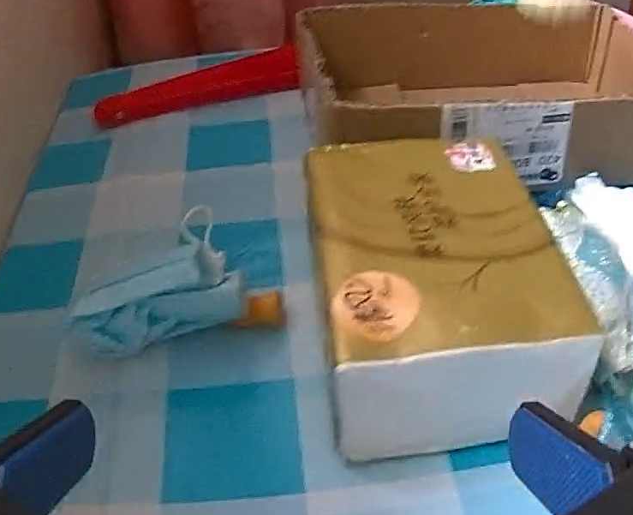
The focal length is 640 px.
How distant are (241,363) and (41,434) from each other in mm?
169

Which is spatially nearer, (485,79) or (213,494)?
(213,494)

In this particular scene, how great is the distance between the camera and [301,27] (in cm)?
38.7

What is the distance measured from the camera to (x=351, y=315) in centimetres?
21.5

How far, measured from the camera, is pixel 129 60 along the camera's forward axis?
2.178 ft

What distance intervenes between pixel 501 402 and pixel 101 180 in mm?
291

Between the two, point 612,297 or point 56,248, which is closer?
point 612,297

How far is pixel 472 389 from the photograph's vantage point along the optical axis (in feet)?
0.70

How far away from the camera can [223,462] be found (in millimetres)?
242

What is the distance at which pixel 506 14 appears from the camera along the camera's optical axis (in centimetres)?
41.6

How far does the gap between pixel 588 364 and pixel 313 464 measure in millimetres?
111

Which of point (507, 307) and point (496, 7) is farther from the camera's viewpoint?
point (496, 7)

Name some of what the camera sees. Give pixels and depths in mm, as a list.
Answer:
- folded red fan [199,83]: 464 mm
- crumpled blue face mask [160,302]: 266 mm
- blue checked tablecloth [223,451]: 247 mm
- gold tissue box [437,271]: 228 mm

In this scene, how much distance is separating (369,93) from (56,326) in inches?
10.36

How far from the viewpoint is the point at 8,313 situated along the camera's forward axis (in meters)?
0.31

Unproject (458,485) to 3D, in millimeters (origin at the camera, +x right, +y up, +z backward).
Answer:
(54, -87, -229)

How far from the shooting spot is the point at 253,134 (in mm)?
429

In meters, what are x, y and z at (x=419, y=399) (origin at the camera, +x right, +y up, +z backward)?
(0.035, -0.049, -0.214)
